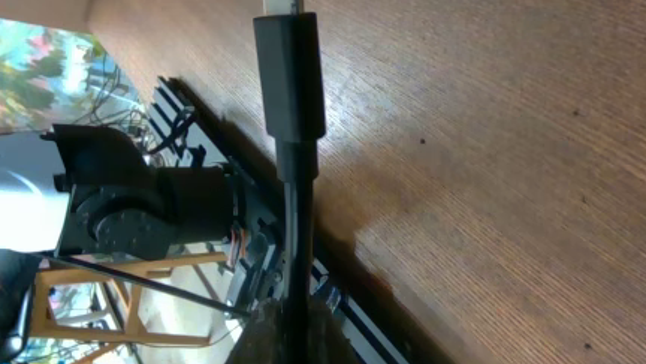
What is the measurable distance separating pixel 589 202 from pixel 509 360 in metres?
0.095

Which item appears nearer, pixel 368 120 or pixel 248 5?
pixel 368 120

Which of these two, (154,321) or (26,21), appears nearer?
(26,21)

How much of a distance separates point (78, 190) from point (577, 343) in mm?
284

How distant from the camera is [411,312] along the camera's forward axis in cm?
31.4

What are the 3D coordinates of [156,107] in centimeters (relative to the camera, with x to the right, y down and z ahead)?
(-19.0, -8.5, 54.0)

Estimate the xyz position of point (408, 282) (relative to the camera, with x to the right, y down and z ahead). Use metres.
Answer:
(0.054, 0.063, 0.315)

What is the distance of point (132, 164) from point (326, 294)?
0.529 ft

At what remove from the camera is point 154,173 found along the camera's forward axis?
0.362m

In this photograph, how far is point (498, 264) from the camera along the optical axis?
0.888 feet

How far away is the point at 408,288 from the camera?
31.5 centimetres

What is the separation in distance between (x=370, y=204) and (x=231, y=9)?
25.1 centimetres

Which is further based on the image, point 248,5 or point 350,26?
point 248,5

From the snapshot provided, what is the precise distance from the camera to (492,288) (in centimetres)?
27.4

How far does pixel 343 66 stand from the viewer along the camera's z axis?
351 mm

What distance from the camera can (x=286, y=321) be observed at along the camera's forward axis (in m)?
0.087

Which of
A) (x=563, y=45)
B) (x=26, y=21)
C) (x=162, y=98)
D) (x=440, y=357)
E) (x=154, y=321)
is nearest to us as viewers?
(x=563, y=45)

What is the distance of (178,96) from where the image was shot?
1.657 ft

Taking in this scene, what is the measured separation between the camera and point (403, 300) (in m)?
0.319

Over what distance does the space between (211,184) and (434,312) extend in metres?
0.190

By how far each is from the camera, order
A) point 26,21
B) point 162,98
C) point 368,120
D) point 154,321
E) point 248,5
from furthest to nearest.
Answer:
point 154,321 → point 26,21 → point 162,98 → point 248,5 → point 368,120

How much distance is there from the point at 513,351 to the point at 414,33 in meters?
0.191

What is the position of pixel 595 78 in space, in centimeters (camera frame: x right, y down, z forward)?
(12.9, -4.9, 23.1)
